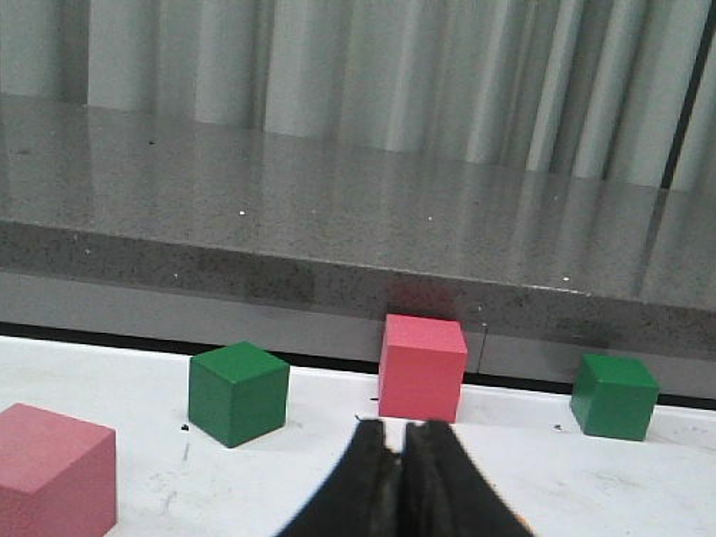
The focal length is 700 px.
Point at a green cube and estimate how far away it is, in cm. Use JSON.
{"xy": [236, 382], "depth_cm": 45.1}
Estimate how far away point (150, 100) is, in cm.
114.1
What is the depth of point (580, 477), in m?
0.493
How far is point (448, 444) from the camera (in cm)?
11.0
